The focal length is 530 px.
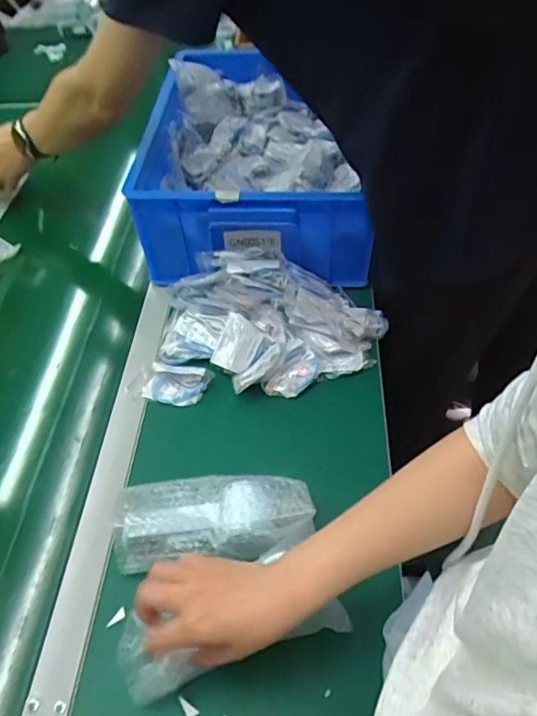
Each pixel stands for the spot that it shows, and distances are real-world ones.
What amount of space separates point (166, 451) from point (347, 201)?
0.387m

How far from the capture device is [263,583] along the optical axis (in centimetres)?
40.0

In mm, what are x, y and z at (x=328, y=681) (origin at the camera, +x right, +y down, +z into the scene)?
(54, 287, 472)

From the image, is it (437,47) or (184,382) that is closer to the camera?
(437,47)

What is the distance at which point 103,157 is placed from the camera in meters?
0.948

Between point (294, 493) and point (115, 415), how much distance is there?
269mm

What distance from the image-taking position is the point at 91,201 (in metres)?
1.015

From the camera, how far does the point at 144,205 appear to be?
2.258ft

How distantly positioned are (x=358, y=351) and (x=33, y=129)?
21.55 inches

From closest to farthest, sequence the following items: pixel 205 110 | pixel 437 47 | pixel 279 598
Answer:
pixel 437 47 → pixel 279 598 → pixel 205 110

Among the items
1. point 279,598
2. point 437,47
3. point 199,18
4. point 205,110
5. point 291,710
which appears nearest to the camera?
point 437,47

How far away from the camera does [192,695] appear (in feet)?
1.535

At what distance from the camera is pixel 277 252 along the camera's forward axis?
2.435ft

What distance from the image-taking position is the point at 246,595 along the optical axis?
1.296 ft

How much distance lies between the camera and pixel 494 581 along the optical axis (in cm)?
24.3

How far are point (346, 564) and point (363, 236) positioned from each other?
1.498ft

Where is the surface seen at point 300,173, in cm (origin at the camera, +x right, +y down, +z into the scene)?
(5.0, -28.6, 82.4)

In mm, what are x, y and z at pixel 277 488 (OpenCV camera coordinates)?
(8, 128, 520)

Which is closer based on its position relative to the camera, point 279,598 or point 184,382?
point 279,598

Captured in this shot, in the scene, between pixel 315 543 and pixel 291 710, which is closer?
pixel 315 543

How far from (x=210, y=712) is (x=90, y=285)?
0.763m

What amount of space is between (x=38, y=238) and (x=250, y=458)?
66.5 centimetres

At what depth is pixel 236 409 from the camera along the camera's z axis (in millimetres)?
670
